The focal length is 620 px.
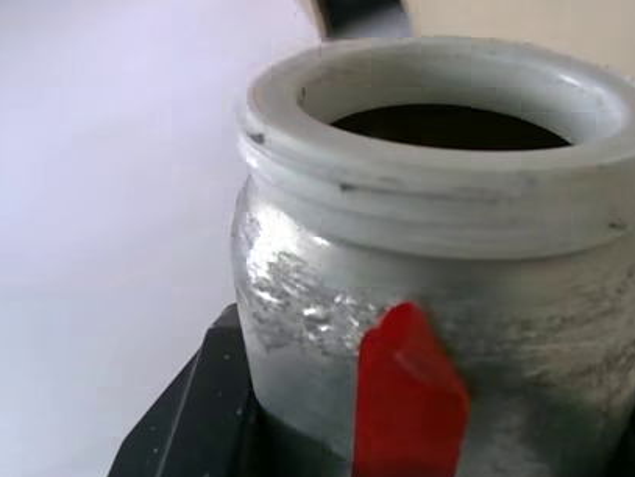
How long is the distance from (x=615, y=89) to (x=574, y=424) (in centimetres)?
3.4

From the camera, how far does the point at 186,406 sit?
0.065 meters

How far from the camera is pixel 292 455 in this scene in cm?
6.4

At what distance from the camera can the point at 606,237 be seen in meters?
0.052

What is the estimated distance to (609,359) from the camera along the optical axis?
0.055 metres

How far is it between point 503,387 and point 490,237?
14 mm

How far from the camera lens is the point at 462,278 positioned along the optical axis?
0.052 meters

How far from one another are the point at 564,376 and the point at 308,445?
26mm

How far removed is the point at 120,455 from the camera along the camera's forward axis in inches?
2.45

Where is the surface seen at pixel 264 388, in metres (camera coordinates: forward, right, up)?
(0.063, -0.005, -0.015)

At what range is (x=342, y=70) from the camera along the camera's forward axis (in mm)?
65

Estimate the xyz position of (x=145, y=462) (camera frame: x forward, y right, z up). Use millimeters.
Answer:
(60, -17, -22)

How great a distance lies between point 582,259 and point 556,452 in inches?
0.75

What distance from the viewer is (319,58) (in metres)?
0.066

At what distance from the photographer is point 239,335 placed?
74 mm

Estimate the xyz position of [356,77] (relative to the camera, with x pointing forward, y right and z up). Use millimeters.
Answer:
(66, 4, 17)
